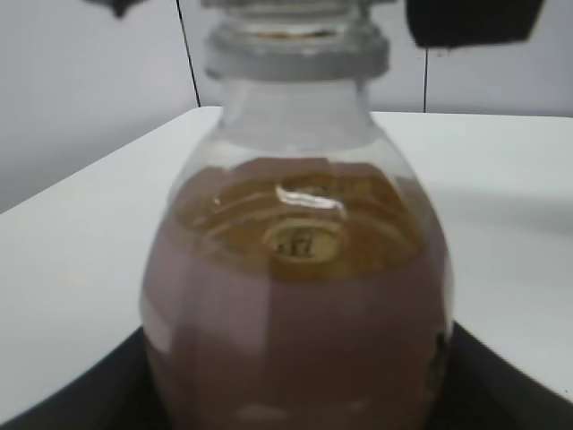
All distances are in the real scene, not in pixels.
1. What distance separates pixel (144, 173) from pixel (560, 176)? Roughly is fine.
I'd say 439mm.
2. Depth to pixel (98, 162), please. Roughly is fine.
The camera is 575mm from pixel (98, 162).
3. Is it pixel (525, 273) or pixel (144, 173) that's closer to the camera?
Pixel (525, 273) is closer to the camera.
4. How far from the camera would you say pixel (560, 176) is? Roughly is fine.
About 412mm from the camera.
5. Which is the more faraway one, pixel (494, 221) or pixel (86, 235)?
Looks like pixel (86, 235).
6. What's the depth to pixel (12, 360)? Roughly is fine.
290mm.
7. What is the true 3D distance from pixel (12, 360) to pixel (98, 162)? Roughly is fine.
They're about 331mm apart.
